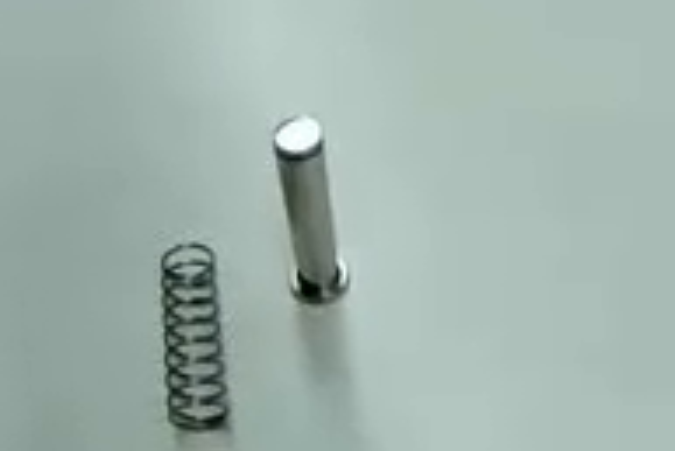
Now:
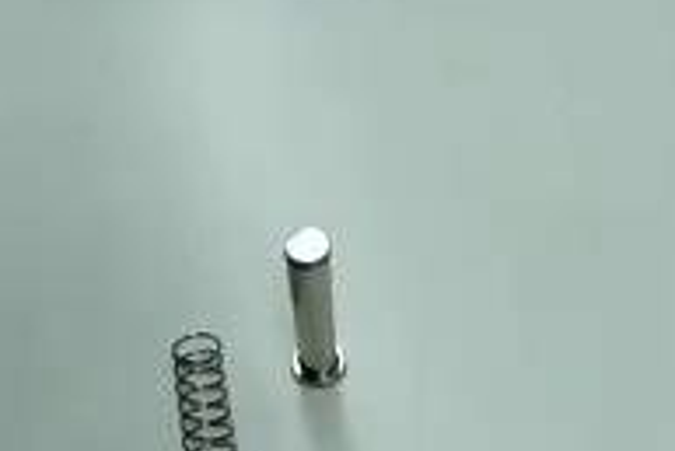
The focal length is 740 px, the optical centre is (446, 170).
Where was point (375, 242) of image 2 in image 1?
[386, 155]
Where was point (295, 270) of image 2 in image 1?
[287, 165]
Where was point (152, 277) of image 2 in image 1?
[149, 192]
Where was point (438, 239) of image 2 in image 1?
[454, 152]
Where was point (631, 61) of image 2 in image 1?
out of view
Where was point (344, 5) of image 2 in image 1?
out of view
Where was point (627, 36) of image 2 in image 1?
out of view
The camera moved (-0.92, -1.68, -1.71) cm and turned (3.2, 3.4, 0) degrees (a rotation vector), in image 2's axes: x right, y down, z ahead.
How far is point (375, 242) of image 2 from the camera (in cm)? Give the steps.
Match in image 1: (386, 155)
Lens distortion: small
Without the rotation = (386, 155) rotated by (-3.2, -3.4, 0) degrees = (341, 196)
Parallax in y = 196 - 242 = -46 px
Pixels from centre = 196 - 170 = 26 px
Depth = (focal length * move down - pixels from centre * move ahead) / parallax = (740 * (-1.68) - 26 * (-1.71)) / (-46) = (-1243.2 - (-44.46)) / (-46) = -1198.74 / (-46) = 26.1 cm
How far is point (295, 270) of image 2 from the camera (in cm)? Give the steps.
Match in image 1: (287, 165)
Lens distortion: small
Without the rotation = (287, 165) rotated by (-3.2, -3.4, 0) degrees = (240, 207)
Parallax in y = 207 - 270 = -63 px
Pixels from centre = 207 - 170 = 37 px
Depth = (focal length * move down - pixels from centre * move ahead) / parallax = (740 * (-1.68) - 37 * (-1.71)) / (-63) = (-1243.2 - (-63.27)) / (-63) = -1179.93 / (-63) = 18.7 cm
